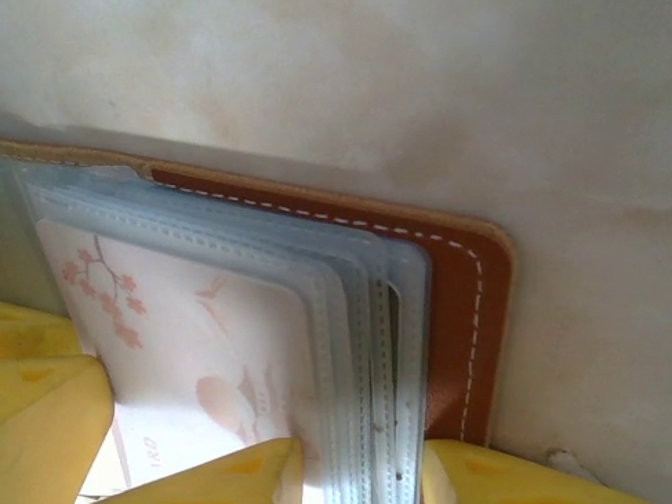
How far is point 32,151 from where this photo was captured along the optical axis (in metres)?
0.100

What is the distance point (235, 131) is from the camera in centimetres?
8.1

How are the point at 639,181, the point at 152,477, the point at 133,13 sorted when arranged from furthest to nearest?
the point at 152,477 → the point at 133,13 → the point at 639,181

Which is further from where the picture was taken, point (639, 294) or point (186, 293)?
point (186, 293)

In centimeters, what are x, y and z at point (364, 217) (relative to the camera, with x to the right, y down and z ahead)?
(0.4, -0.5, 7.3)

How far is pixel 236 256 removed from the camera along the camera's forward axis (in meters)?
0.078

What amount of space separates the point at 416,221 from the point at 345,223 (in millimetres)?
10

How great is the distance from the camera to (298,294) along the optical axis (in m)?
0.075

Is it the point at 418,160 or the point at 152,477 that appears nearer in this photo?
the point at 418,160

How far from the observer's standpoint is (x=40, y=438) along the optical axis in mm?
91

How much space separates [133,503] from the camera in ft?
0.225

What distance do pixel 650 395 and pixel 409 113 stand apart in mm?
50

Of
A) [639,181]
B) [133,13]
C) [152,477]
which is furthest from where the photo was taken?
[152,477]

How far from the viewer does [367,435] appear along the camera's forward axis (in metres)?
0.087

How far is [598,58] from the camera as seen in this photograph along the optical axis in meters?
0.055

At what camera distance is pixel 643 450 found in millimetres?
75

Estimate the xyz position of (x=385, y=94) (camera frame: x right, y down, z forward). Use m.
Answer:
(0.006, -0.019, 0.067)

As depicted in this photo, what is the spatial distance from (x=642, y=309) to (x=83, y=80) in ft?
0.294

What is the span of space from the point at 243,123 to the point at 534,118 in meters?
0.041

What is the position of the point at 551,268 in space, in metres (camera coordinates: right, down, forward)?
(0.028, 0.002, 0.068)

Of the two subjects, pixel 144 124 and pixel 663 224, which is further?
pixel 144 124

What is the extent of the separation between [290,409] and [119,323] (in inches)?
1.36

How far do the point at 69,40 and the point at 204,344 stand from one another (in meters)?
0.052
